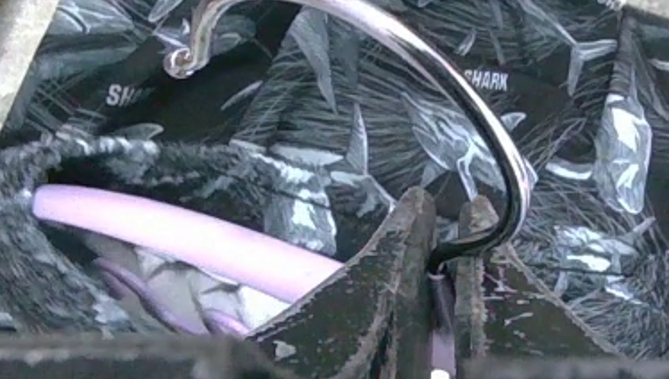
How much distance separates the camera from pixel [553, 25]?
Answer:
Relative to the camera, pixel [553, 25] sits at a depth of 380 millimeters.
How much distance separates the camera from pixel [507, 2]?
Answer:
Relative to the camera, pixel [507, 2] sits at a depth of 370 millimeters.
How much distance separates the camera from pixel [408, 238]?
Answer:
Relative to the camera, pixel [408, 238] sits at a depth of 115 millimeters.
